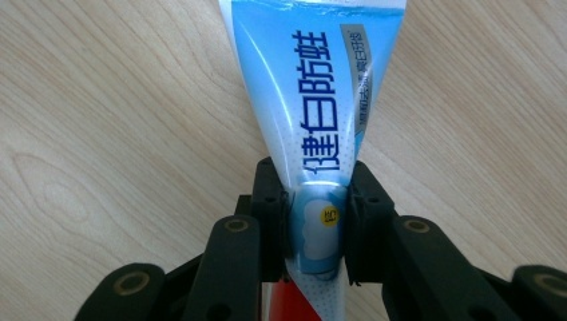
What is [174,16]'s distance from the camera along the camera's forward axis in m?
0.135

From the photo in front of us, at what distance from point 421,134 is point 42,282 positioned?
19.6 cm

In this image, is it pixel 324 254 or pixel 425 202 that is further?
pixel 425 202

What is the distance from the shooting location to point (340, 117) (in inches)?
3.25

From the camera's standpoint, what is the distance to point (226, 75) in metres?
0.137

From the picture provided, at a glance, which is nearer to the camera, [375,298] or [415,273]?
[415,273]

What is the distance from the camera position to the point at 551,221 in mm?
143

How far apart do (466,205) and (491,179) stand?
18mm

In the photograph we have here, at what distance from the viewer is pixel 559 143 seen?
5.58 inches

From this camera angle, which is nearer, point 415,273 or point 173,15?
point 415,273

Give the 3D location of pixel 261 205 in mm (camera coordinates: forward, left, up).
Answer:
(75, 6, -12)

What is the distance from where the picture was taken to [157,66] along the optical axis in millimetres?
136

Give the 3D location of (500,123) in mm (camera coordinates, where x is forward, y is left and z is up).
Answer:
(141, -106, 18)

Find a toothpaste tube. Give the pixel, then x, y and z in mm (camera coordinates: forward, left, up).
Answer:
(321,121), at (82, -11, 11)

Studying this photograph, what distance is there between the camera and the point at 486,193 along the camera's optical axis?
14.2cm

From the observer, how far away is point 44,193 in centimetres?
13.6

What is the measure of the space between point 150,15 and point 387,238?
13.9cm

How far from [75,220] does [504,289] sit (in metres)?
0.164
